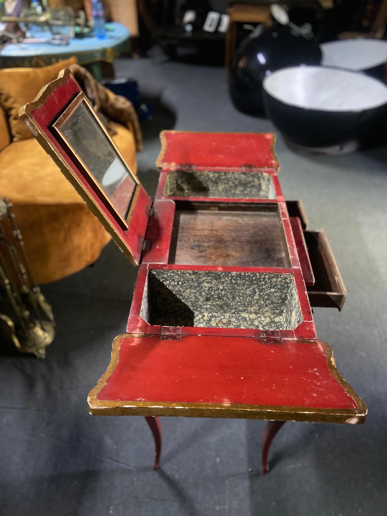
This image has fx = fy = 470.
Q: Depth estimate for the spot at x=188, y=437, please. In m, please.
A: 1.34
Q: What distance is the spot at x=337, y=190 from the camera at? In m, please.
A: 2.27
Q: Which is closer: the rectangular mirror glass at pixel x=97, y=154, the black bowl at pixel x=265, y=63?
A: rectangular mirror glass
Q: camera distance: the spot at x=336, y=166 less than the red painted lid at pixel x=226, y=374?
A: No.
